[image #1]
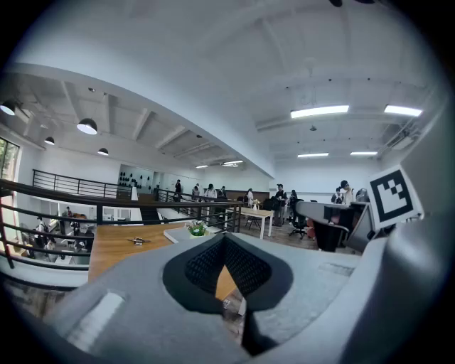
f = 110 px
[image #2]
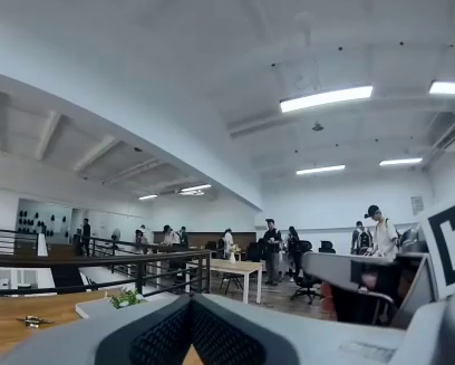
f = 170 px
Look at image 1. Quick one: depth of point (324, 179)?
From where the picture was taken, point (324, 179) is about 4.26 meters away.
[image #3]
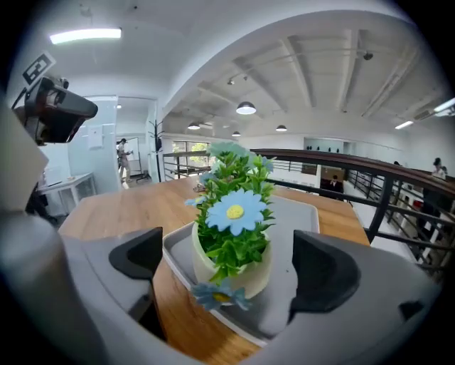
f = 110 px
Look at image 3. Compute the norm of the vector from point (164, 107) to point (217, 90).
A straight line from point (164, 107) to point (217, 90) would be 2.61 meters long.
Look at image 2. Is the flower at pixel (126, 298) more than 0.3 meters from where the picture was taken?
Yep
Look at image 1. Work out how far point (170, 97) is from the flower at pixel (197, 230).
The flower at pixel (197, 230) lies at a distance from point (170, 97) of about 1.76 meters.
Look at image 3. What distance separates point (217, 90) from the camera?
From the look of it, point (217, 90) is 3.67 meters from the camera.
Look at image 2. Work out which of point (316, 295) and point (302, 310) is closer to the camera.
Out of point (316, 295) and point (302, 310), closest to the camera is point (302, 310).
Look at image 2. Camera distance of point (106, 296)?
Point (106, 296) sits 0.79 meters from the camera.
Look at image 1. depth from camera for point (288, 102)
The distance between the lens and point (288, 102) is 2.34 meters.
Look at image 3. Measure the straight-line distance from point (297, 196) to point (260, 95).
The actual distance between point (297, 196) and point (260, 95) is close to 5.46 meters.
